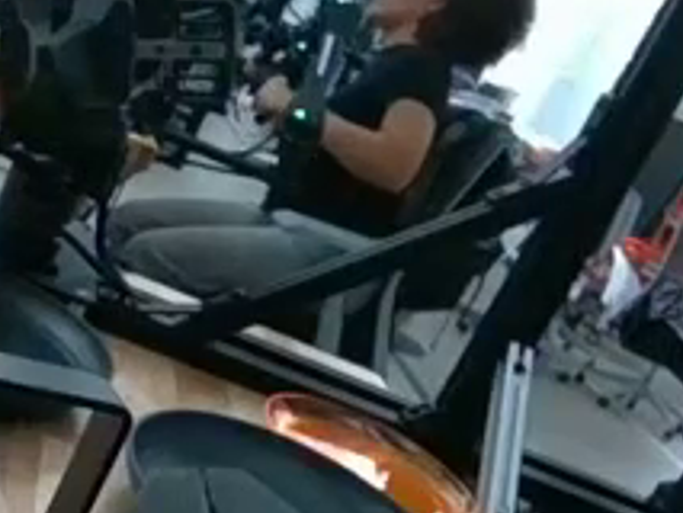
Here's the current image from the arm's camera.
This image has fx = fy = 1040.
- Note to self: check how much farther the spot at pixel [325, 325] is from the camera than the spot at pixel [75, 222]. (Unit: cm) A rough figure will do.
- 12 cm
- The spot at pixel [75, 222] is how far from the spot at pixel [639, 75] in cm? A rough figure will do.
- 44 cm
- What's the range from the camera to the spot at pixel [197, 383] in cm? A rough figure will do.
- 77 cm
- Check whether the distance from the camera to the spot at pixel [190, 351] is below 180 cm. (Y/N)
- Y
